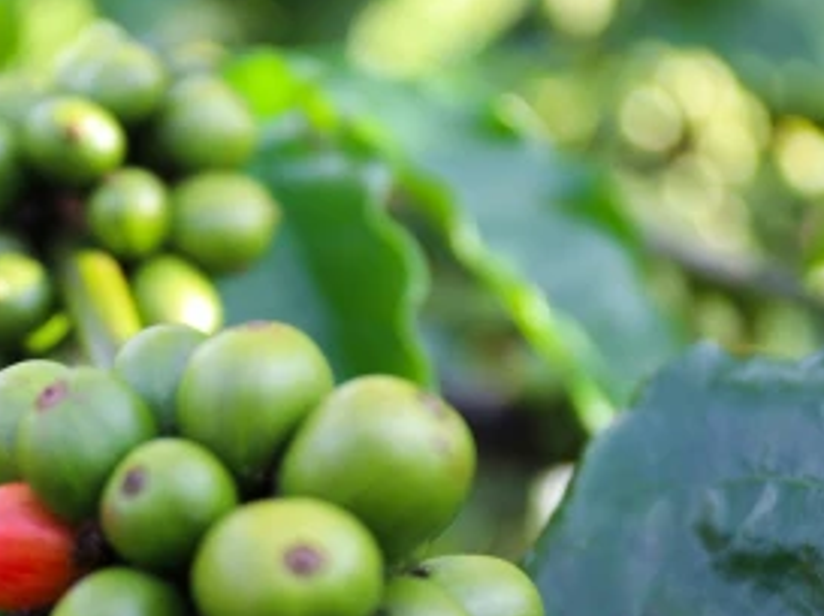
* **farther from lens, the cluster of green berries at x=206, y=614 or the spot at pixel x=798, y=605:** spot at pixel x=798, y=605
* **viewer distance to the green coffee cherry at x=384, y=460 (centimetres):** 18
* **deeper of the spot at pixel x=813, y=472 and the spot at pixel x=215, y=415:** spot at pixel x=813, y=472
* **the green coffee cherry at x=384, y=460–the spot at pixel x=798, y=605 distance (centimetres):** 5
